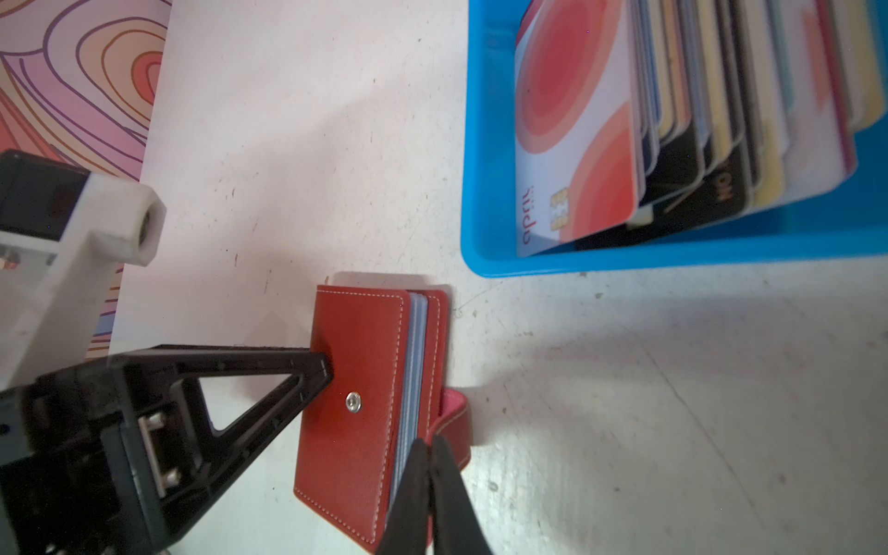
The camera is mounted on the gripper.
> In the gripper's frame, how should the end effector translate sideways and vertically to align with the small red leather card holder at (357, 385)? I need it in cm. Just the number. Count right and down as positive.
(-3.1, 2.2)
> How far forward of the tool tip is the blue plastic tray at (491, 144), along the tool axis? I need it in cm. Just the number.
5.8
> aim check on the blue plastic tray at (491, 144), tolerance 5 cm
no
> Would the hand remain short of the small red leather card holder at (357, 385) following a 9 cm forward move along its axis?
no
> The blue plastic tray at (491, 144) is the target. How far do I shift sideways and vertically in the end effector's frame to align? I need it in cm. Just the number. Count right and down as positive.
(2.5, -7.7)
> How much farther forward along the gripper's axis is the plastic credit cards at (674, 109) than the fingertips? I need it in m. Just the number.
0.020
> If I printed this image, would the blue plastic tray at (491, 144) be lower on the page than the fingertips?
no
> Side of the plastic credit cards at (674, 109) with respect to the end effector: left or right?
right
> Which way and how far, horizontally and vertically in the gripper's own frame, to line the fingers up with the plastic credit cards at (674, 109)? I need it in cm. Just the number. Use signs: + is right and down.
(6.0, -8.7)
